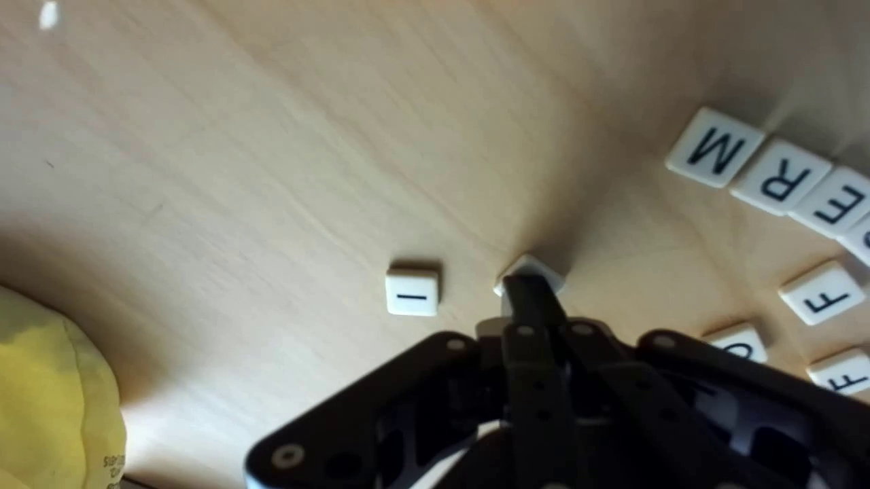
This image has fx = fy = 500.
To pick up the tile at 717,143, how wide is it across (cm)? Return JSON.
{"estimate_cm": 2.0}

